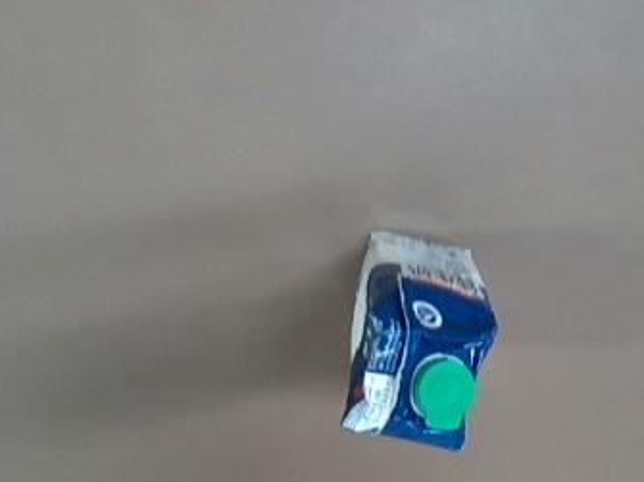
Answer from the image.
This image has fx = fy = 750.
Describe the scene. A small blue and white carton with a green cap stands on a plain grey-brown surface, seen from above. It is right of centre in the lower half of the view, with soft shadows around it. The rest of the surface is empty.
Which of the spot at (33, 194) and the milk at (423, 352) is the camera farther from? The spot at (33, 194)
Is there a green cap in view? Yes, there is a round green cap.
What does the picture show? The picture shows a blue and white drink carton with a green cap on a plain grey-brown surface.
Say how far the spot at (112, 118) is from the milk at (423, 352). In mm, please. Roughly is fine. 309 mm
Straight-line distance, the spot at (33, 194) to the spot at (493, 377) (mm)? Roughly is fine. 372 mm
